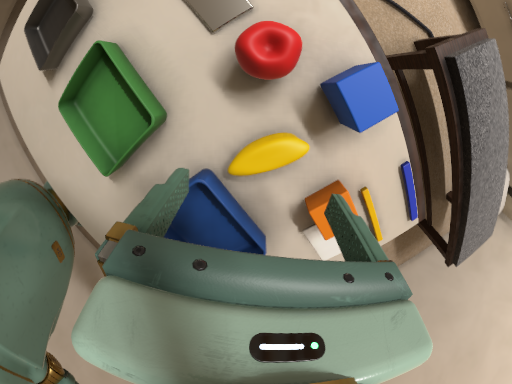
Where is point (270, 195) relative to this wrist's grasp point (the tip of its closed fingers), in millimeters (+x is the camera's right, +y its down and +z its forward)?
(14, 4, 93)

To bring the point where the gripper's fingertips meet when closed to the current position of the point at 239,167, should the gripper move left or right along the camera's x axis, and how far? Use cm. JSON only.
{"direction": "left", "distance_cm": 2.1}

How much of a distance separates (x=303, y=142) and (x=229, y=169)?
0.08m

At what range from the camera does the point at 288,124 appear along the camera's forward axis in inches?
8.02

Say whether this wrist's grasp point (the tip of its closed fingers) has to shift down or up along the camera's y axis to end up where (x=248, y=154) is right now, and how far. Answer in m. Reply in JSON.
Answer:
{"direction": "up", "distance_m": 0.037}

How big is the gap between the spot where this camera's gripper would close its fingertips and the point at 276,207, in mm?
105

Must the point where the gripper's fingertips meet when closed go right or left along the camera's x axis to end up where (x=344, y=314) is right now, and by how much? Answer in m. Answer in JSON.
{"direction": "right", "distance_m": 0.022}

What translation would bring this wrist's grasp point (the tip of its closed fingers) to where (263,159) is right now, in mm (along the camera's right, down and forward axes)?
(4, -32, 44)

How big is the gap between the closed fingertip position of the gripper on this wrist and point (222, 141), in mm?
92

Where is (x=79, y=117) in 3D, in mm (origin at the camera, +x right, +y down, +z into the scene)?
(-236, -100, 183)

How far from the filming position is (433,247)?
130.5cm

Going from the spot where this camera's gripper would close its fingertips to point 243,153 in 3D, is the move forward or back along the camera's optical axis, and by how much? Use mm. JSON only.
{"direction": "forward", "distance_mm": 46}

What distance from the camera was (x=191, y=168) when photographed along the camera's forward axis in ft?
0.76

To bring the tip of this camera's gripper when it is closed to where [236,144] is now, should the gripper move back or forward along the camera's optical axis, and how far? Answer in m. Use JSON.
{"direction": "forward", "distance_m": 0.063}

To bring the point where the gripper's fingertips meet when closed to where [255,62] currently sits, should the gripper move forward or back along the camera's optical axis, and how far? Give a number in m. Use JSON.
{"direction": "back", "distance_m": 0.020}

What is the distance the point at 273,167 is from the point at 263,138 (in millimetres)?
31

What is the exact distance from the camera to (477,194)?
488mm

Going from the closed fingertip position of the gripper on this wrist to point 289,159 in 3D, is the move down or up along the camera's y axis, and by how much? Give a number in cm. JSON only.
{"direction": "up", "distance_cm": 3.2}

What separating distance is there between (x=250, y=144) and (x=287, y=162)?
42 mm

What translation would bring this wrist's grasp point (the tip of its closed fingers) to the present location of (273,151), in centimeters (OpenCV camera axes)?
(1.3, -4.0, 3.9)
